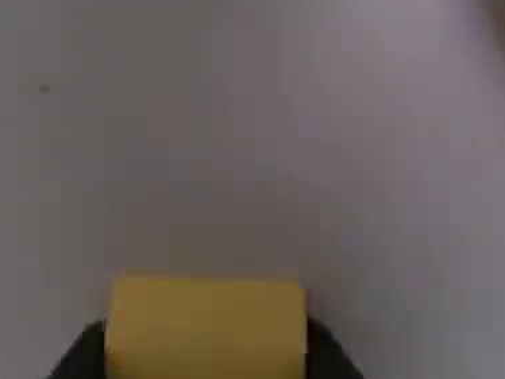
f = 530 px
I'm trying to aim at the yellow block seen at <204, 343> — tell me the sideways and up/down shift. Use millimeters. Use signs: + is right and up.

0, 15

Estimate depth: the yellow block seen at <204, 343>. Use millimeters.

78

